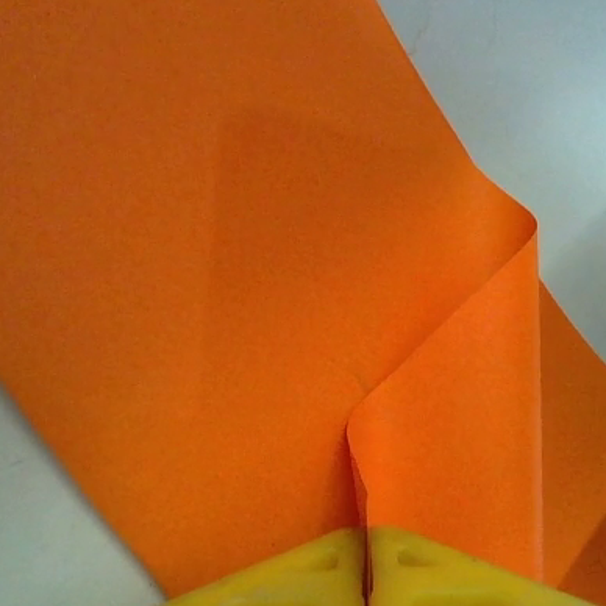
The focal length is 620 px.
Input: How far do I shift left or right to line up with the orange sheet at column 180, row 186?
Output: Should be 2.9 centimetres to the left.
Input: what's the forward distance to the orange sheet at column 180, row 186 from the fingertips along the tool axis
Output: Estimated 2.6 centimetres.
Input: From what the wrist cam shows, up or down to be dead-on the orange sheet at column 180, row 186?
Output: It has to go up to point at the orange sheet at column 180, row 186.
